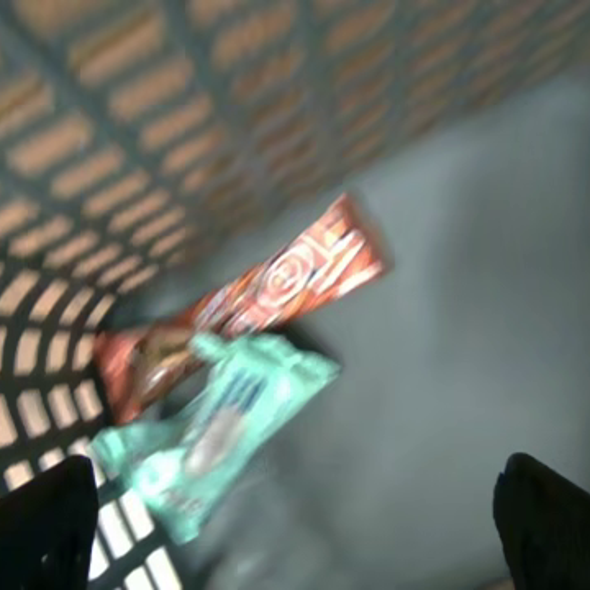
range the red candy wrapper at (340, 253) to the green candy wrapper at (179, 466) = 14.0cm
